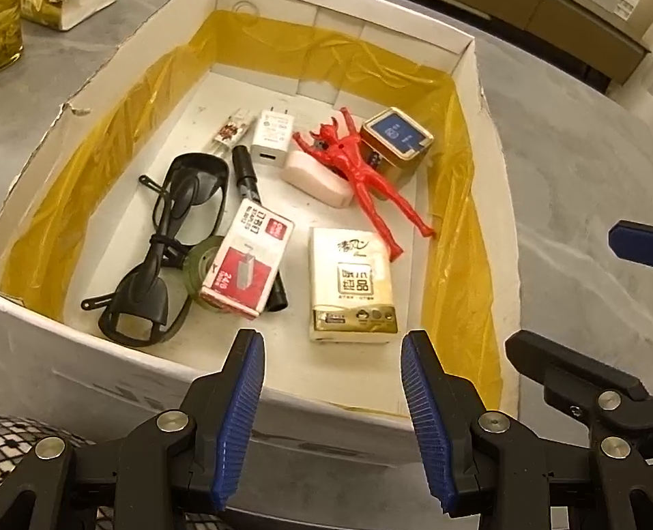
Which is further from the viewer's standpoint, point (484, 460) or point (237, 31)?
point (237, 31)

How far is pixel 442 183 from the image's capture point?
0.304 meters

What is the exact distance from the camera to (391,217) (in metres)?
0.334

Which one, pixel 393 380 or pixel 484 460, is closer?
pixel 484 460

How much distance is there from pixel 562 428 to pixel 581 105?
1.749ft

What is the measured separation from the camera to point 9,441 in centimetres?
12.9

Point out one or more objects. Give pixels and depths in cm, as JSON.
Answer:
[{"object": "black sunglasses", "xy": [170, 251], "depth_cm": 24.9}, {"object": "cream tissue pack", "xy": [352, 286], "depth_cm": 26.5}, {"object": "pink soap bar", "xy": [317, 187], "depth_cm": 31.1}, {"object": "black marker pen", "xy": [245, 177], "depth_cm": 30.0}, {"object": "white plug charger", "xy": [272, 139], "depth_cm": 31.5}, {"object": "blue lid", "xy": [402, 144], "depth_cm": 30.6}]

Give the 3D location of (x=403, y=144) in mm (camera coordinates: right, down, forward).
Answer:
(59, -91, 307)

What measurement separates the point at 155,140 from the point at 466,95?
24.0 cm

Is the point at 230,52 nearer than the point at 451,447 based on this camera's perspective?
No

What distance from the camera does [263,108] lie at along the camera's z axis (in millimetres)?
359

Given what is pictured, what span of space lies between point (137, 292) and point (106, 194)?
2.74 inches

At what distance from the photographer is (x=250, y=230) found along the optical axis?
256 millimetres

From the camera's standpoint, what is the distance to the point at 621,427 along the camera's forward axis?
86 mm

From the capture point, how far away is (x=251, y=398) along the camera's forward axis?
0.340 feet

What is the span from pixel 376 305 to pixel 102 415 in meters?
0.182

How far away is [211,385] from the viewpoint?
9.5 cm

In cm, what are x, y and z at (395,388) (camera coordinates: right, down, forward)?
(4.5, 8.1, 26.6)
